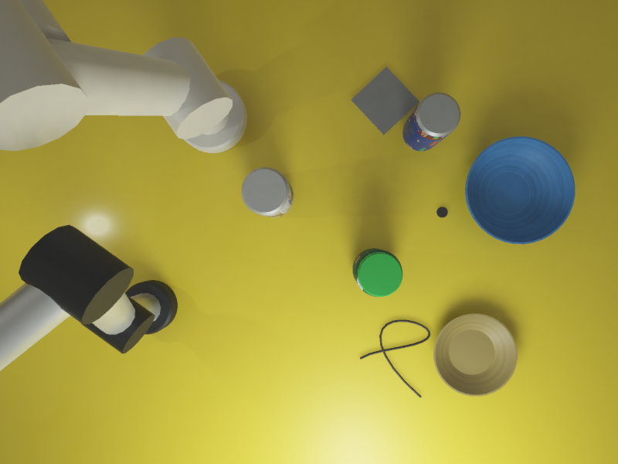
how far away is the spot at pixel 497,172 from the plate near 475,355 About 12.6 inches.
What is the Euclidean distance between the jar near 377,272 and the can near 431,121? Roughly 9.4 inches in a straight line.
Depth check: which is nearer the camera, the can near 431,121 or the plate near 475,355? Should be the can.
